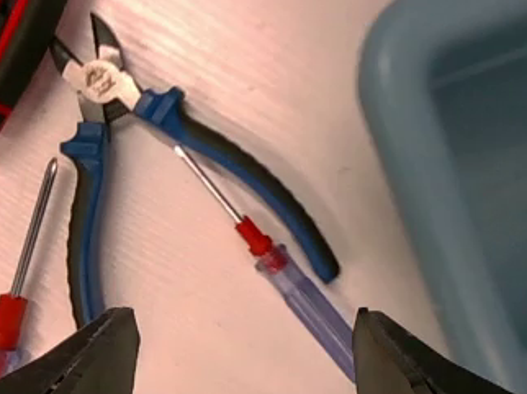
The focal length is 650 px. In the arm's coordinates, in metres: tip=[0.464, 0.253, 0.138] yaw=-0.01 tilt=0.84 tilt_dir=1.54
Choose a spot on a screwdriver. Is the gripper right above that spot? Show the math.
Screwdriver: pixel (274, 264)
Where the gripper would land: (242, 277)
Error right in the image: about 0.014 m
Error up in the image: about 0.006 m
Image right, in the arm's axes = (cos(yaw), sin(yaw)) = (cos(-0.01), sin(-0.01)) = (1.000, -0.010)
Image up, in the arm's axes = (-sin(yaw), cos(yaw)) = (0.010, 1.000)
Move = error right * image right + error up * image up = 0.014 * (1.000, -0.010) + 0.006 * (0.010, 1.000) = (0.014, 0.006) m
New position = tip + move = (0.464, 0.253) + (0.014, 0.006) = (0.478, 0.259) m
Length of the move = sqrt(0.014^2 + 0.006^2) = 0.015 m
Lined up (within 0.02 m)? 0.015 < 0.02, so yes
